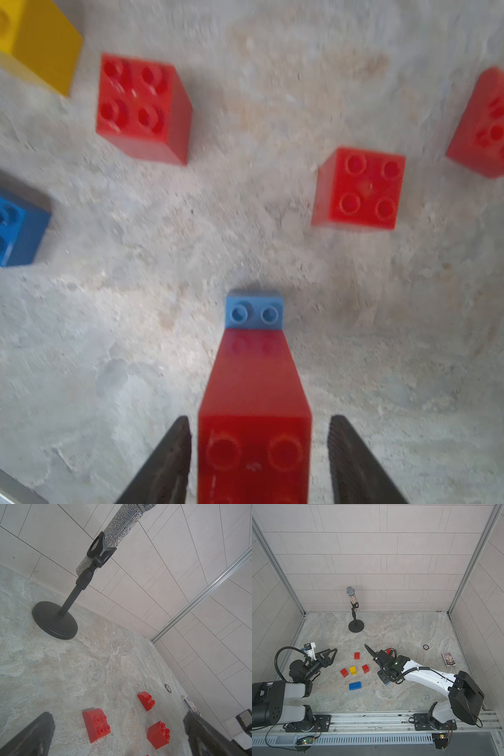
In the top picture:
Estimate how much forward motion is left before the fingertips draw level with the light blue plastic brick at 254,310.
Moving straight along its axis, the tool tip reaches the level of the light blue plastic brick at 254,310 after 6.2 cm.

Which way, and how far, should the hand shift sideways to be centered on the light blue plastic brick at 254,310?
The arm's lateral step to align the jaws with the light blue plastic brick at 254,310 is 0.5 cm to the left.

